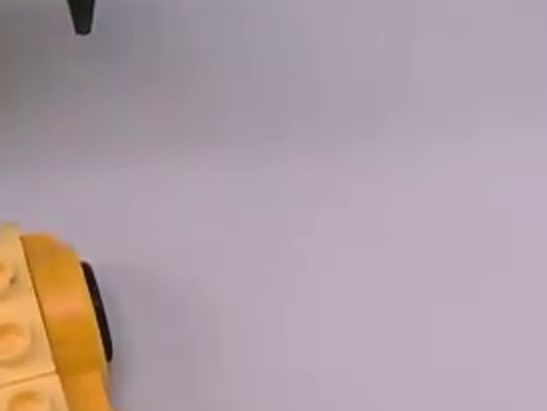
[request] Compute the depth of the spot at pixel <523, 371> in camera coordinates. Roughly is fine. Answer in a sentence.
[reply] From the lens, the spot at pixel <523, 371> is about 22 cm away.
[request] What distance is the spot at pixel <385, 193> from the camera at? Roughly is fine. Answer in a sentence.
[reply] The distance between the lens and the spot at pixel <385, 193> is 25 cm.
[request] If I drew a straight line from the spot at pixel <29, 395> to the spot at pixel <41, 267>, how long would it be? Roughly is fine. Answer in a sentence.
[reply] The estimated distance from the spot at pixel <41, 267> to the spot at pixel <29, 395> is 4 cm.
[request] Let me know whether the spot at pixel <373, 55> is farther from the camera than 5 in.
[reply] yes
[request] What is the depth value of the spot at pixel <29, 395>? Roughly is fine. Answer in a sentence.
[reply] The estimated depth of the spot at pixel <29, 395> from the camera is 16 cm.
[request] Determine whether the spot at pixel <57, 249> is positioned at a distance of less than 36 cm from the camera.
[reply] yes
